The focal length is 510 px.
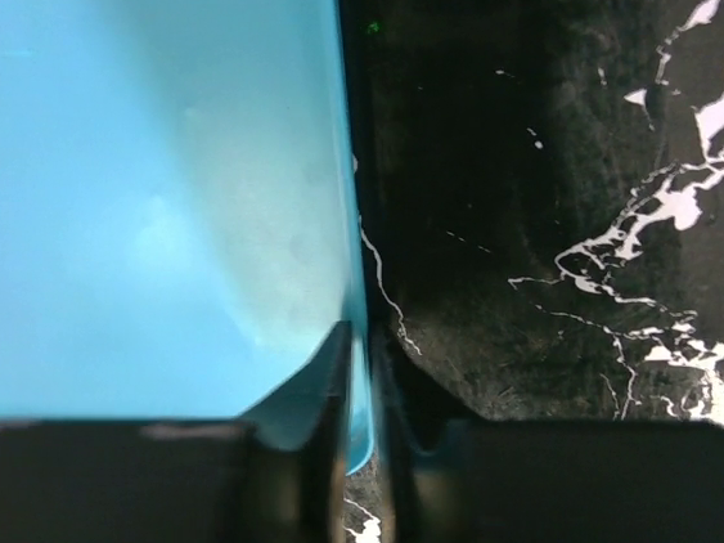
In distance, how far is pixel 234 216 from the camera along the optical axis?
13.8cm

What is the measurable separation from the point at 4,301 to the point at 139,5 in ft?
0.347

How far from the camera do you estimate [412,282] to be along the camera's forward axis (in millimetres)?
141

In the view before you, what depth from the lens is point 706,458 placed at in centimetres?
3.2

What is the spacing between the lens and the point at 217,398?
177 millimetres

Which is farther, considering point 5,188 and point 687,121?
point 5,188

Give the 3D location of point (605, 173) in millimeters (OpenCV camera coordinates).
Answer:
(58, -23, 118)

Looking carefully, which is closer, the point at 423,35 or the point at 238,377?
the point at 423,35

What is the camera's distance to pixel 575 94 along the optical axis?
0.110 meters

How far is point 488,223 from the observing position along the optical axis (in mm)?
129

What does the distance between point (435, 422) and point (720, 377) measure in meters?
0.116

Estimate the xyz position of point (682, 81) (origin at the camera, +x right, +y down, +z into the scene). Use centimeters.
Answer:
(6.9, -4.1, 10.6)

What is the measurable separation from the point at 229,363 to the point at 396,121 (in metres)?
0.097

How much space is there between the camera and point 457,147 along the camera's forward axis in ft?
0.392

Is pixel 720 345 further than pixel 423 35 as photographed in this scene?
Yes

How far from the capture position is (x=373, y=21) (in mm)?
108

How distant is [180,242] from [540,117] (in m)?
0.101

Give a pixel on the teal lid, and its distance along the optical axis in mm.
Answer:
(143,210), 140 mm
